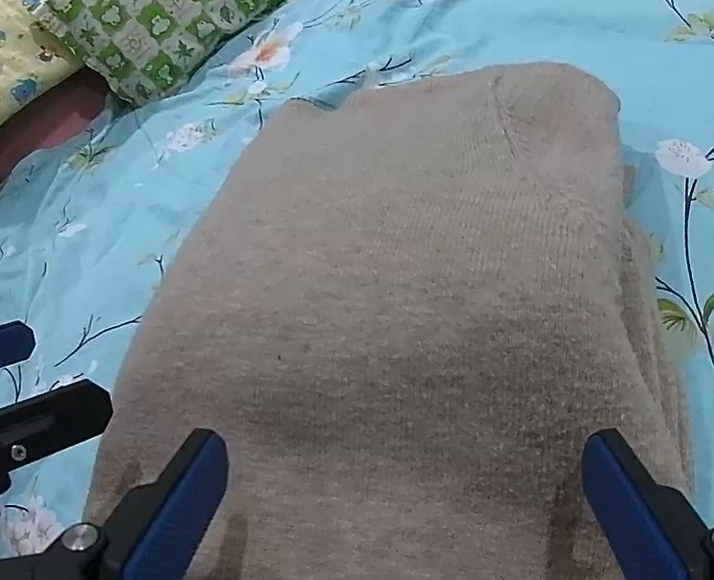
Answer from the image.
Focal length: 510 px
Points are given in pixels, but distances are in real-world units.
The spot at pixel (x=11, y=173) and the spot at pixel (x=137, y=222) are 291 mm apart.
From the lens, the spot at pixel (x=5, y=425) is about 94 mm away.
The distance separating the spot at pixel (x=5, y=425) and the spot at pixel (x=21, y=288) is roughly 340 mm.
